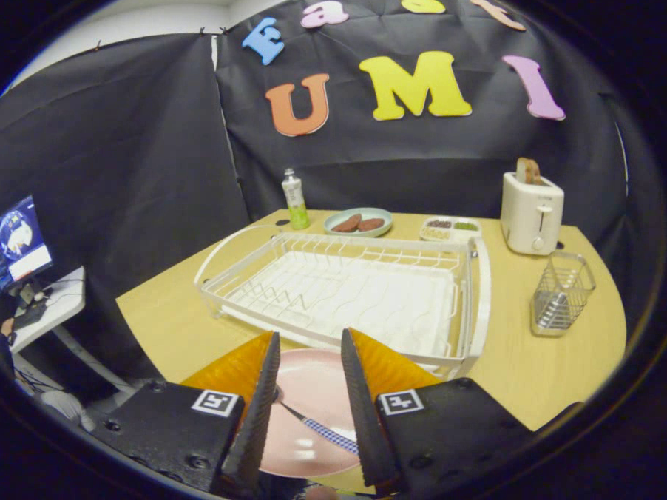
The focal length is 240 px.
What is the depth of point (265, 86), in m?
0.86
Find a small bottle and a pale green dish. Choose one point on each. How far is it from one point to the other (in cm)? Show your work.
Small bottle: at (291, 183), depth: about 69.2 cm
Pale green dish: at (370, 212), depth: about 77.5 cm
Gap across the image: about 26.9 cm
Depth gap = 77.5 - 69.2 = 8.3 cm
Total distance = sqrt(gap across the image^2 + depth gap^2) = sqrt(26.9^2 + 8.3^2) = 28.2 cm
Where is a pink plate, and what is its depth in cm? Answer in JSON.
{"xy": [301, 384], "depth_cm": 22.5}
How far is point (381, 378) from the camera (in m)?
0.09
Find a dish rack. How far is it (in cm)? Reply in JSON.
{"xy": [317, 284], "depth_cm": 43.3}
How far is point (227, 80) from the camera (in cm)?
86.0
